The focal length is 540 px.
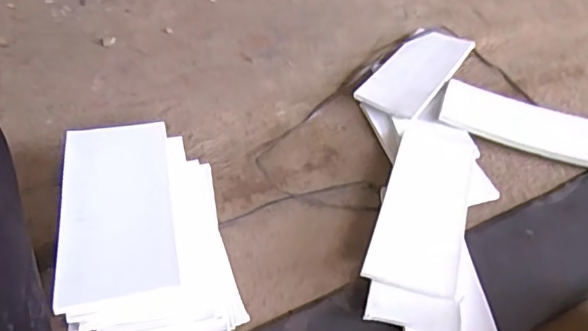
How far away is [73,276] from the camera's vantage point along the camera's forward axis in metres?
0.618

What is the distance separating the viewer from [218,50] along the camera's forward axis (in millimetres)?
1131

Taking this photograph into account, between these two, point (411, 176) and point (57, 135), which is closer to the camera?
point (411, 176)

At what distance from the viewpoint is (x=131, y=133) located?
0.792 meters

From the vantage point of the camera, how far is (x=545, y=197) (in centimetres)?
84.2

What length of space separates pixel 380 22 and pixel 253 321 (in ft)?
2.404

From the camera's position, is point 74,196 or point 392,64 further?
point 392,64

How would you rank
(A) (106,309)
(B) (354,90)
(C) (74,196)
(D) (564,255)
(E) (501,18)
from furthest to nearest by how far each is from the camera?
(E) (501,18)
(B) (354,90)
(D) (564,255)
(C) (74,196)
(A) (106,309)

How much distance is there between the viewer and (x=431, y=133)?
2.942 ft

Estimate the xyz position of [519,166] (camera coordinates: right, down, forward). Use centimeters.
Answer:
(37.2, 0.2, 89.0)

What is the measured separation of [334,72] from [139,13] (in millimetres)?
480

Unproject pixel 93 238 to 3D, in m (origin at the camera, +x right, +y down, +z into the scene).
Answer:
(-0.246, 0.089, 0.660)

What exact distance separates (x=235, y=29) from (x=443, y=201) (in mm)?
640

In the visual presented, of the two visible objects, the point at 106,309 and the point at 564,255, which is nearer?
the point at 106,309

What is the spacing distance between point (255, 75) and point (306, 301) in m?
0.503

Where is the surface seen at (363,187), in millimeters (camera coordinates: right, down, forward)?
(110, 35, 856)

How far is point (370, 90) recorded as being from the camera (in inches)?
38.62

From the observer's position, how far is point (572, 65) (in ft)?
3.455

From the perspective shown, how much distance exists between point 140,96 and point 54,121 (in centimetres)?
16.3

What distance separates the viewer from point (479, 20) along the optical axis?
3.778 feet

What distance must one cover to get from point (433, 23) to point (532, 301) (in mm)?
662

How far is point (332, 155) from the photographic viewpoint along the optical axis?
92.2cm

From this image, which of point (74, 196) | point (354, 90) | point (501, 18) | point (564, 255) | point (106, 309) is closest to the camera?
point (106, 309)
